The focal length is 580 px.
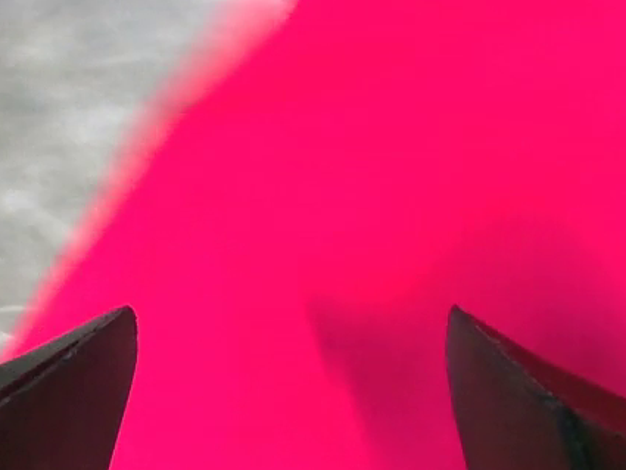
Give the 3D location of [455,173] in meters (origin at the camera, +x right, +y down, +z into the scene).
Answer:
(0.044, -0.019, 0.179)

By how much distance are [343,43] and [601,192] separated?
0.289ft

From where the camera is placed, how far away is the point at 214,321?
0.744ft

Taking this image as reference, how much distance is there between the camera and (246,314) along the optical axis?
221mm

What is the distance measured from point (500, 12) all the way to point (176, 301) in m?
0.154

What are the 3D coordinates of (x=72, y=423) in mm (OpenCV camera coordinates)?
(-45, 36, 108)

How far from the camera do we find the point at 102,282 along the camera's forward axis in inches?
9.41

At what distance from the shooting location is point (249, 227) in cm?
21.0

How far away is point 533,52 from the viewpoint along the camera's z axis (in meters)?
0.161

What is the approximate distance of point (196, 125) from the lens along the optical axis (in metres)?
0.205

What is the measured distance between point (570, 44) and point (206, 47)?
0.114m

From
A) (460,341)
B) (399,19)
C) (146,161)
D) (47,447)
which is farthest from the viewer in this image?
(146,161)

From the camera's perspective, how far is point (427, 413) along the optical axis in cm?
20.7

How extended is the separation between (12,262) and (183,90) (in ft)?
0.386

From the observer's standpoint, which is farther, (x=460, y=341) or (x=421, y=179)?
(x=421, y=179)

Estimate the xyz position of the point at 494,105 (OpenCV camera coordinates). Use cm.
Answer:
(5.2, -3.8, 16.9)

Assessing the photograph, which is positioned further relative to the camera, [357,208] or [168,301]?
[168,301]

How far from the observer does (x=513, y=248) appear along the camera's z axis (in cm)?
18.1

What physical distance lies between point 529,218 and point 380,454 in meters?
0.107

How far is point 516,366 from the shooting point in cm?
10.2

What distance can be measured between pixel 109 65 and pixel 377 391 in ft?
0.506

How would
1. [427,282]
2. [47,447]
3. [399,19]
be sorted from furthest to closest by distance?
1. [427,282]
2. [399,19]
3. [47,447]

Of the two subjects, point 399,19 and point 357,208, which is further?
point 357,208
